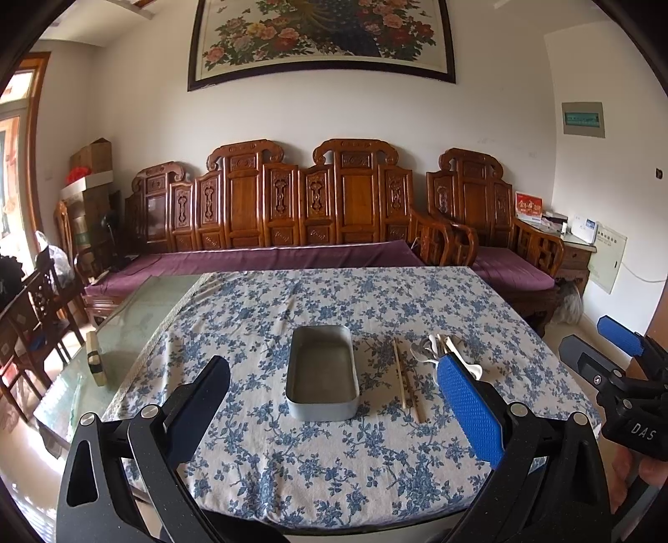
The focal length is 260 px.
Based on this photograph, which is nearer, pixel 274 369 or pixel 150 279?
pixel 274 369

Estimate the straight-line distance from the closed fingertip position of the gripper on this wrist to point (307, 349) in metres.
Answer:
0.444

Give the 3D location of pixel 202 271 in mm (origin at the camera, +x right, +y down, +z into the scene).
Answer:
(-693, -69, 1236)

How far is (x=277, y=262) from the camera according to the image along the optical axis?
1.290 metres

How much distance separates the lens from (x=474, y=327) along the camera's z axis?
1.994 feet

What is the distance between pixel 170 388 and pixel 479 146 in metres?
2.033

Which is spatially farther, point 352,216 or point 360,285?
point 352,216

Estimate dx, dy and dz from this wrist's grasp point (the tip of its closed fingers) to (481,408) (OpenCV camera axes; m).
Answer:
(0.053, 0.009, -0.058)

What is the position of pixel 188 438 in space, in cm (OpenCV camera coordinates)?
(-5.2, 5.5, 6.8)

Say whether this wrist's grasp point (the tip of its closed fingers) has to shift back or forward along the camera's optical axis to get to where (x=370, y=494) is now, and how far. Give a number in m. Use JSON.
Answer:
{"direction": "forward", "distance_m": 0.139}

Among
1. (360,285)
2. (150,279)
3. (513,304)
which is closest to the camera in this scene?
(360,285)

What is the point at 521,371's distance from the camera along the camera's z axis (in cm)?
44.6

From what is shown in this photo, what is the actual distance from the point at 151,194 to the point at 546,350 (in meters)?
2.269

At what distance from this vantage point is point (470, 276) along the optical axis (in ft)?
2.877

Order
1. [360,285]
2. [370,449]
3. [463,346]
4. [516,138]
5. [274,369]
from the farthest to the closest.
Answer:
[516,138] > [360,285] > [463,346] > [274,369] > [370,449]

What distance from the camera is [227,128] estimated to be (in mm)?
1343

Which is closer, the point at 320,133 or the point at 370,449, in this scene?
the point at 370,449

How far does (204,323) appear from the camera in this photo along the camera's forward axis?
0.641 m

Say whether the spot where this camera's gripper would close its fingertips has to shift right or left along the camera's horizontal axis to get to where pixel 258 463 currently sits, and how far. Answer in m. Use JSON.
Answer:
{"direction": "left", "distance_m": 0.116}

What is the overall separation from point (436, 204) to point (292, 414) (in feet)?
4.960

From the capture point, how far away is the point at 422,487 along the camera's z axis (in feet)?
0.884

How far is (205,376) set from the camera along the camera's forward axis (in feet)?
0.301

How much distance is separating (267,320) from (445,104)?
169.4cm

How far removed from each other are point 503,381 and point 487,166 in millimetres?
1577

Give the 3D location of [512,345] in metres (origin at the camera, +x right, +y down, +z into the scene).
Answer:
(0.458, 0.156, 0.527)

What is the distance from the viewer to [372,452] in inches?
13.24

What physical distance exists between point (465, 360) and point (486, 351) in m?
0.072
